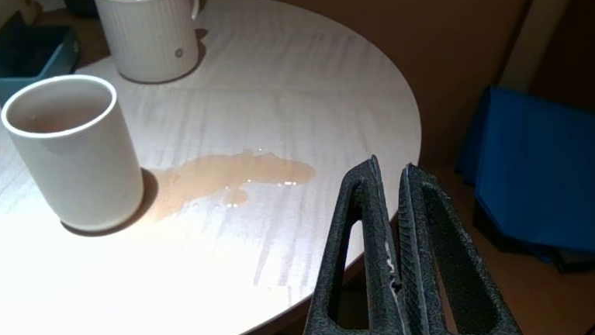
what is distance of the spot at pixel (x=519, y=21) to the camera
Reply in plain English.

77.4 centimetres.

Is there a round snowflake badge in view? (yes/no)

no

Where in the image do you see the spill, and how far from the camera (in cm)?

(x=223, y=179), 44.5 centimetres

